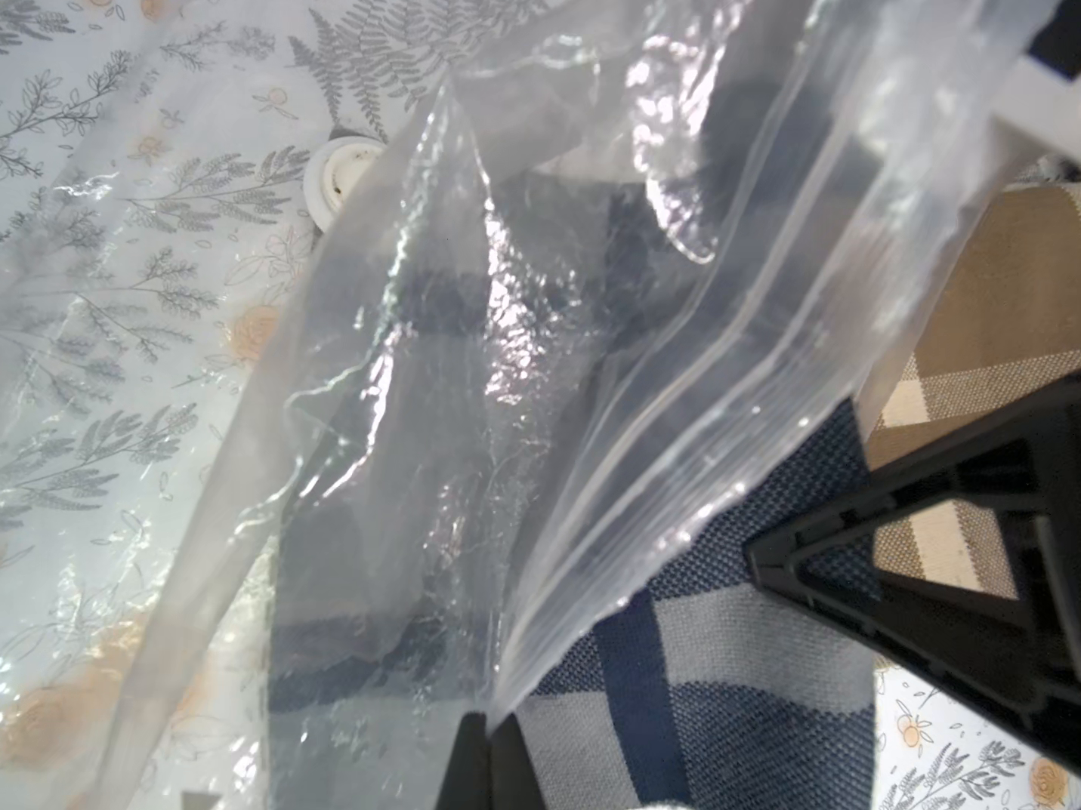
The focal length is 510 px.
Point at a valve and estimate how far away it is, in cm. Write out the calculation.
Location: (337, 181)
Opposite edges: (307, 210), (359, 136)
Span in the image = √((359 − 307)² + (210 − 136)²) = 90 px
Physical span ≈ 4.8 cm
Distance from the camera = focal length × physical span ÷ span in the image = 510 × 4.8 ÷ 90 = 27.2 cm
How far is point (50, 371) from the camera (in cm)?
22.2
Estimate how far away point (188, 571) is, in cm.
22.4
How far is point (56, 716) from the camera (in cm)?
20.8
